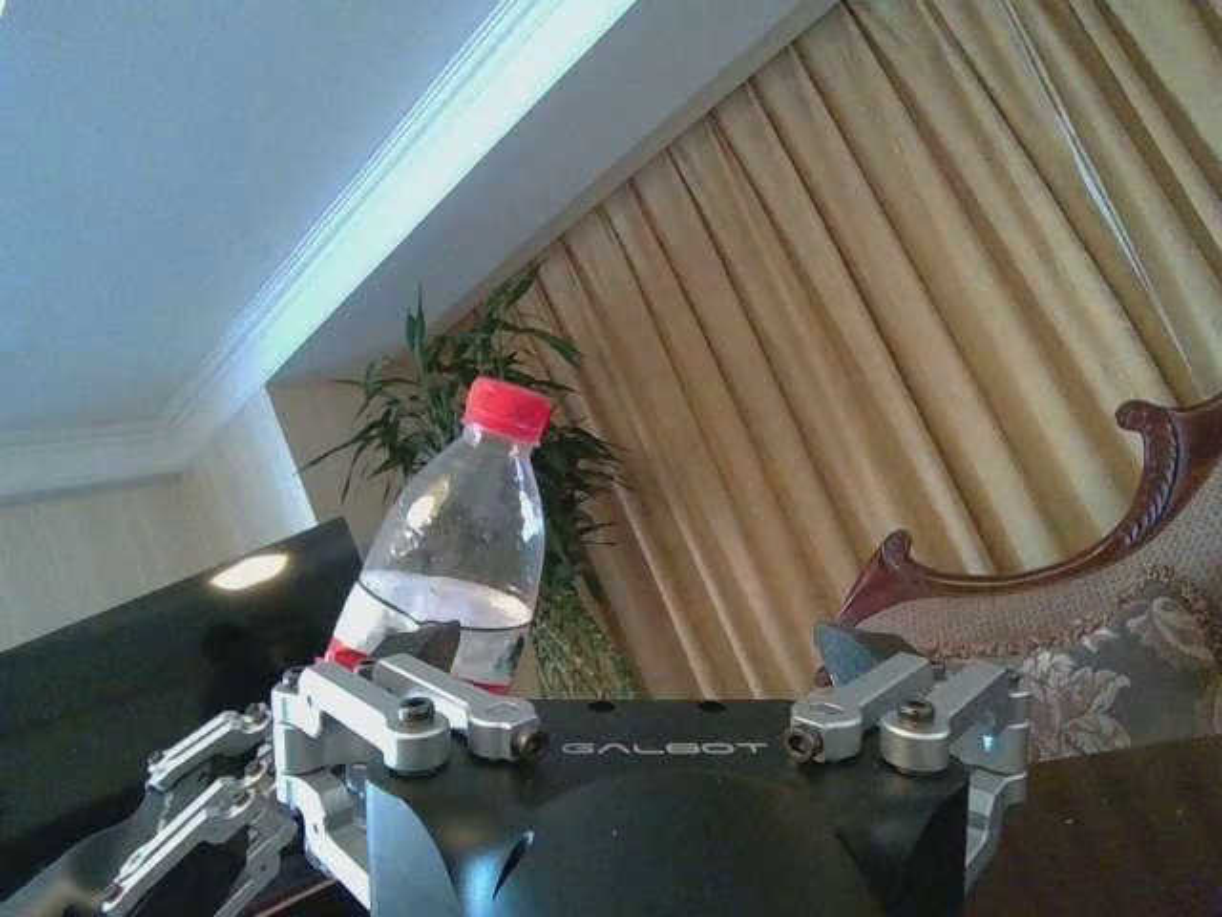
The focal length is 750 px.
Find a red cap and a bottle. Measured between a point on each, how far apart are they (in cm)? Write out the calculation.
Red cap: pixel (506, 409), depth ~ 28.8 cm
Bottle: pixel (455, 554), depth ~ 28.2 cm
Offset across the image ~ 5.8 cm
Depth offset = 28.8 - 28.2 = 0.6 cm
Straight-line distance = sqrt(offset across the image**2 + depth offset**2) = sqrt(5.8**2 + 0.6**2) = 5.8 cm
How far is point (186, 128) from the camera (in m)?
1.725
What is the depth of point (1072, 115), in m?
1.910
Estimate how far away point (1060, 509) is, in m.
2.070
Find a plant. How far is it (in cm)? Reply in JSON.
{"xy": [409, 411], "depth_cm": 245.9}
